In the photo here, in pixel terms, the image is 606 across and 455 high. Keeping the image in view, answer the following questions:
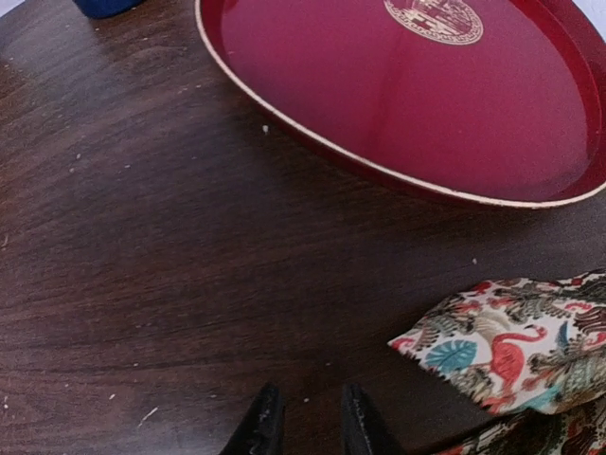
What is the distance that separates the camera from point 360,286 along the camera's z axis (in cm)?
12.4

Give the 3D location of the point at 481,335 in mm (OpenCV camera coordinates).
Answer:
(54, 34, 86)

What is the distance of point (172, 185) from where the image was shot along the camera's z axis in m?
0.137

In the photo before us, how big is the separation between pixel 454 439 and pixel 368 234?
96 mm

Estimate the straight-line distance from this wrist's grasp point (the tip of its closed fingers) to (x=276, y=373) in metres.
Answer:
0.026

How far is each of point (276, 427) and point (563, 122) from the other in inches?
8.62

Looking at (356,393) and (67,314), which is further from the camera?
(67,314)

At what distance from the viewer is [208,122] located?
147mm

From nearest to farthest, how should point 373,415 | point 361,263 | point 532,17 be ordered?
1. point 373,415
2. point 361,263
3. point 532,17

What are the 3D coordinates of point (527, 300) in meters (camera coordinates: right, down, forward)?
(0.078, 0.026, 0.093)

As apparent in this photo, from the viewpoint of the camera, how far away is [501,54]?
163 mm

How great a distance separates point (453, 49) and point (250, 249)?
0.537 ft

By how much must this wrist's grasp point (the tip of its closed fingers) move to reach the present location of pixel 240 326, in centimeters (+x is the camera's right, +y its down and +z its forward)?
(-2.8, -1.5, 2.8)

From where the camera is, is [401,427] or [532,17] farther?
[532,17]

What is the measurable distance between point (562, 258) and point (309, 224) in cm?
13.0

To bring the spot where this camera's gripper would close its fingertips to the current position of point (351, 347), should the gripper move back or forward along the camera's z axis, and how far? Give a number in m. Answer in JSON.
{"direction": "forward", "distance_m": 0.025}

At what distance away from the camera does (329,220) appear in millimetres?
132

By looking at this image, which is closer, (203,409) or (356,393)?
(356,393)

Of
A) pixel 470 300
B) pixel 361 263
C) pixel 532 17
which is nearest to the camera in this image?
pixel 470 300

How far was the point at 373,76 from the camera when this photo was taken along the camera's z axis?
0.153m

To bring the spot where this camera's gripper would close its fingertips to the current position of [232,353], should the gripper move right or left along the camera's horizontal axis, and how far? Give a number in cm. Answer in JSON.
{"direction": "left", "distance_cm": 3.1}

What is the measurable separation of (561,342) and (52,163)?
0.243 meters

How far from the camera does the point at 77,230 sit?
5.16 inches

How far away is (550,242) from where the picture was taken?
129 mm

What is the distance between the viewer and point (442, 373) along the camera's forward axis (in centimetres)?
8.0

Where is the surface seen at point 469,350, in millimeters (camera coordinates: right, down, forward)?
(48, 37, 83)

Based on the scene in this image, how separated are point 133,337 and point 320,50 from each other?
169mm
